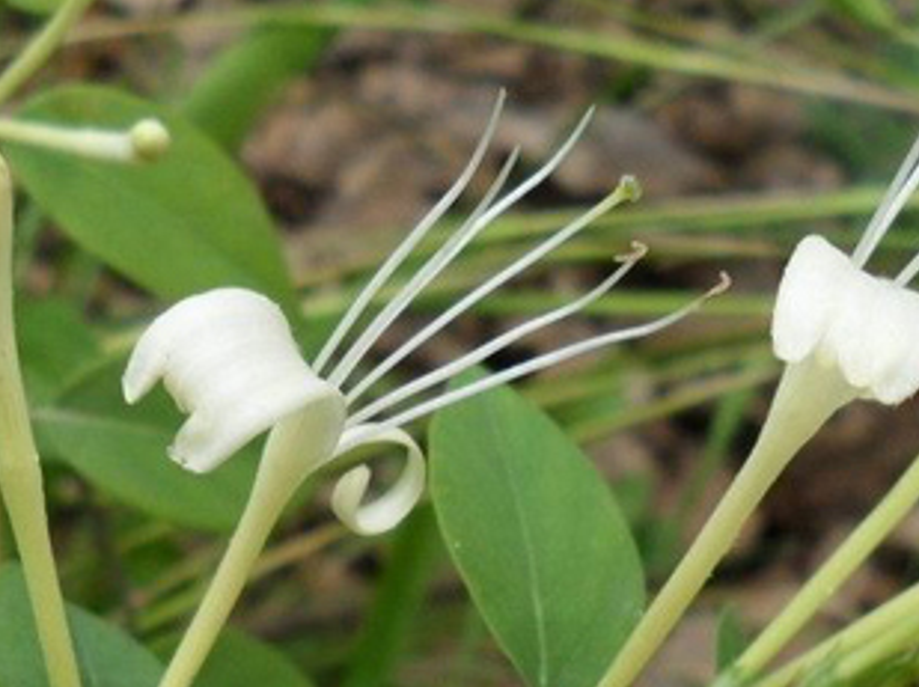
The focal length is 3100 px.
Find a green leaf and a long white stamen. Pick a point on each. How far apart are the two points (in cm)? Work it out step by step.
Green leaf: pixel (536, 542), depth ≈ 19.7 cm
Long white stamen: pixel (554, 358), depth ≈ 18.6 cm
Difference across the image ≈ 1.1 cm
Depth difference = 19.7 - 18.6 = 1.1 cm
Distance = √(difference across the image² + depth difference²) = √(1.1² + 1.1²) = 1.6 cm
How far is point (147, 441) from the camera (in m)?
0.23
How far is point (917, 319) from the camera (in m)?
0.16
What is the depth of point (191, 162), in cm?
23.3
